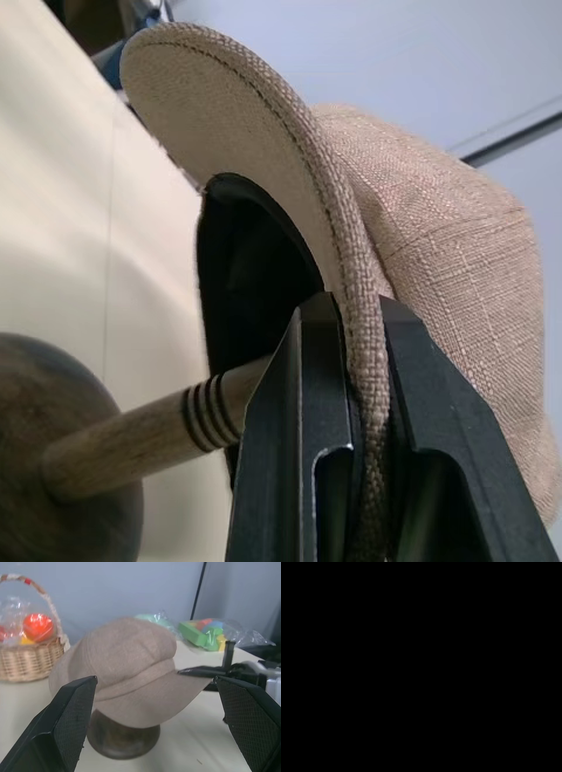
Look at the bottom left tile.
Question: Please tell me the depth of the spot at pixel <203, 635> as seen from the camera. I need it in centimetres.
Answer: Roughly 70.1 centimetres

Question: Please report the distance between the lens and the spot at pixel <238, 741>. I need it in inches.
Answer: Roughly 3.2 inches

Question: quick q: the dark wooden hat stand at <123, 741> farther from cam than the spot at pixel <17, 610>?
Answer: No

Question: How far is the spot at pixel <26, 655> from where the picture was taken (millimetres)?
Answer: Roughly 442 millimetres

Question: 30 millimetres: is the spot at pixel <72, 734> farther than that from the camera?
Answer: Yes

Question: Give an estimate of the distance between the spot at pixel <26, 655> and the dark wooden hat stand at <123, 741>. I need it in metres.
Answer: Roughly 0.336 metres

